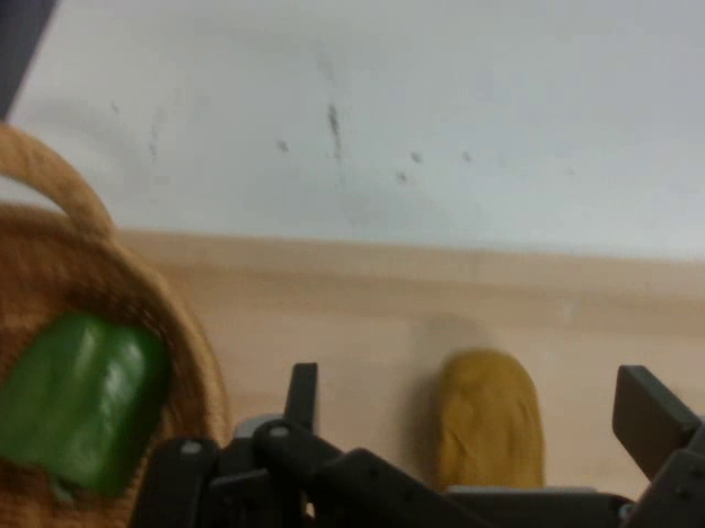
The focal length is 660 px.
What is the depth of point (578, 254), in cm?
37.2
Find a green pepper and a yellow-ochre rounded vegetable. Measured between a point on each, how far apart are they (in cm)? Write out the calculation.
Green pepper: pixel (84, 393), depth: about 29.6 cm
Yellow-ochre rounded vegetable: pixel (490, 418), depth: about 29.6 cm
Gap in the image plane: about 18.0 cm
Depth gap = 29.6 - 29.6 = 0.0 cm
Distance = sqrt(gap in the image plane^2 + depth gap^2) = sqrt(18.0^2 + 0.0^2) = 18.0 cm
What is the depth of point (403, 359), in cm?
36.0
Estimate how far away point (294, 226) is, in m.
0.395
